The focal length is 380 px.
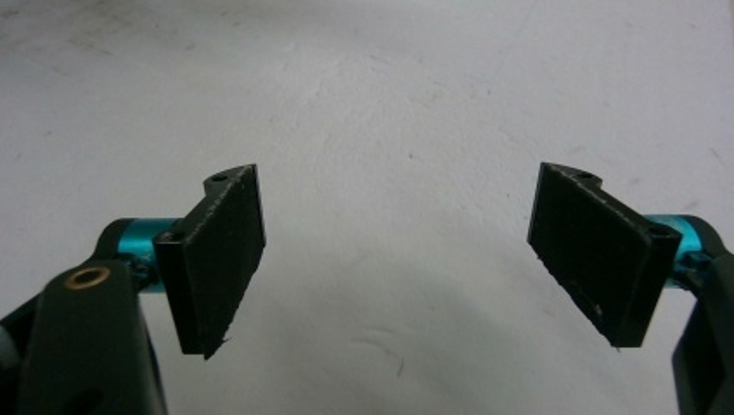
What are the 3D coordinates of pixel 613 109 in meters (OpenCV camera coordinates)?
(0.127, -0.050, 0.190)

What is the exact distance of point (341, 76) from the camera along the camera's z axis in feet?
0.637

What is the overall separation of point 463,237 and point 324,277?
53 millimetres

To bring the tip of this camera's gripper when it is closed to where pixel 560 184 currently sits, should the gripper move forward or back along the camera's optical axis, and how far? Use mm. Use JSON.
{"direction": "back", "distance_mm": 19}

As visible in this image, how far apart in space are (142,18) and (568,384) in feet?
0.889

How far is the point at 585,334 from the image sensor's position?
0.120m

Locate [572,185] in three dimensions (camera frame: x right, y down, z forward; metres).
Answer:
(0.049, -0.005, 0.088)

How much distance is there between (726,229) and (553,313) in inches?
3.48

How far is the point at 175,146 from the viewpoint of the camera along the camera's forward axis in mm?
160

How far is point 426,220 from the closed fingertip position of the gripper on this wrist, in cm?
3.5

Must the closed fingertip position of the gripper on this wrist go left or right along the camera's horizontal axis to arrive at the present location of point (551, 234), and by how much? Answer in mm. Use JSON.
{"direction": "right", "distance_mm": 39}

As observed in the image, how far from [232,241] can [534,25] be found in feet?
0.783

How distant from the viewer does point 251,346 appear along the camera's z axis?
114 mm

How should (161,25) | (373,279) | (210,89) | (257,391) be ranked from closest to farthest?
(257,391), (373,279), (210,89), (161,25)

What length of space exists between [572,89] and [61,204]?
9.48 inches

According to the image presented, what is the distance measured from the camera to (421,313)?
0.123 metres

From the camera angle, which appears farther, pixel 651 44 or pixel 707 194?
pixel 651 44

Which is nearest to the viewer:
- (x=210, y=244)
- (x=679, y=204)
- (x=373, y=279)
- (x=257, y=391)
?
(x=210, y=244)

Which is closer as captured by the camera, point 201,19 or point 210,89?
point 210,89

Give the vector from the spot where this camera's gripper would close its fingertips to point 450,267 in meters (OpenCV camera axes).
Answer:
(0.021, 0.013, 0.021)

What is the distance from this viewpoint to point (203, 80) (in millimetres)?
187

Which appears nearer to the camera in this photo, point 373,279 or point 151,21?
point 373,279

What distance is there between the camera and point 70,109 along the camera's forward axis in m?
0.169

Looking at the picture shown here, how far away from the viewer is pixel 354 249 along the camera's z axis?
13.5 centimetres

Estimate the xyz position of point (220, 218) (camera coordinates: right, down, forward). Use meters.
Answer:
(-0.032, 0.002, 0.083)

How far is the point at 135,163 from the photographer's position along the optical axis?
15.4 cm

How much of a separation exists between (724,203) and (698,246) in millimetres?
116
